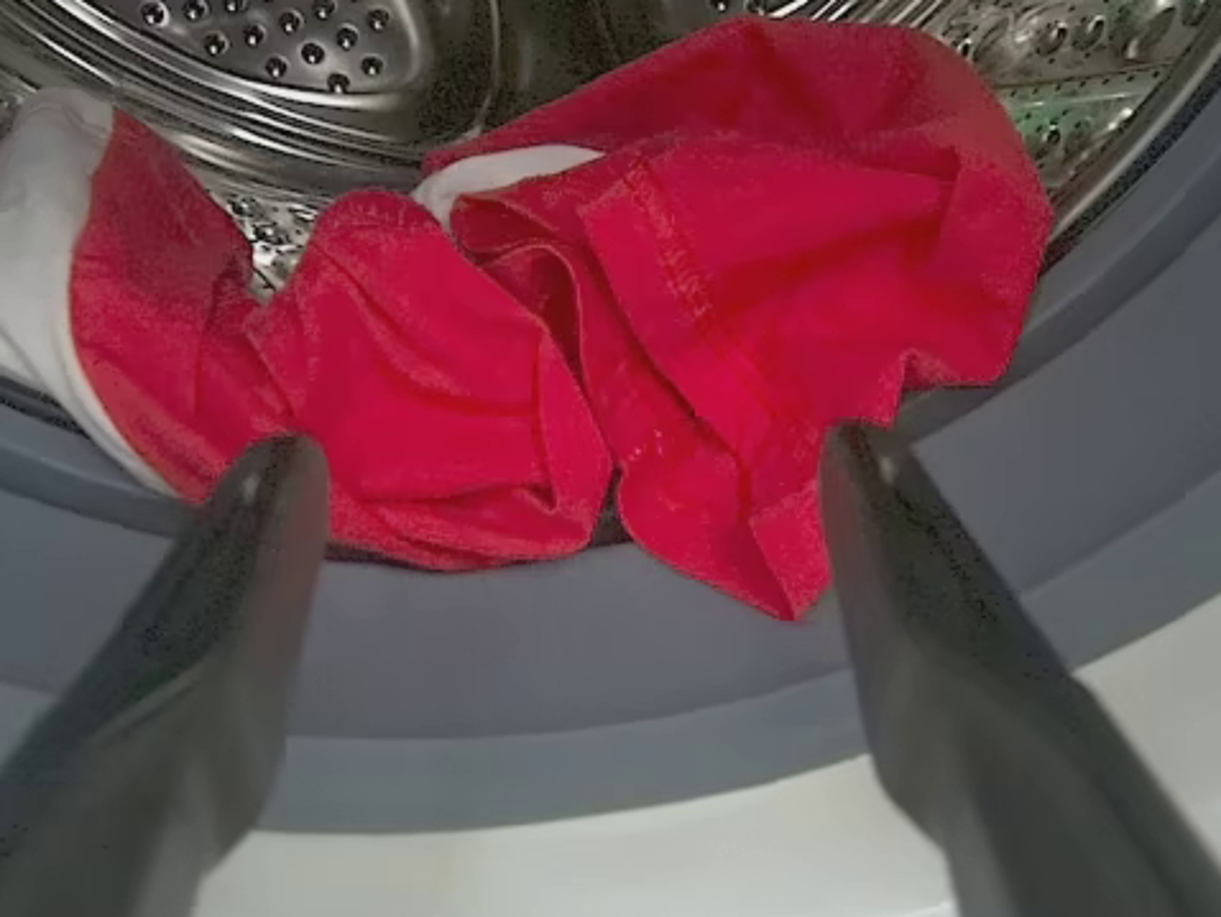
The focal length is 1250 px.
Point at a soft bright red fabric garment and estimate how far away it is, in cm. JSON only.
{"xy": [685, 302], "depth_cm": 26.1}
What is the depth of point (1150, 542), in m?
0.211
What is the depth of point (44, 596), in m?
0.222
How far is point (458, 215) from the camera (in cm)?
27.7
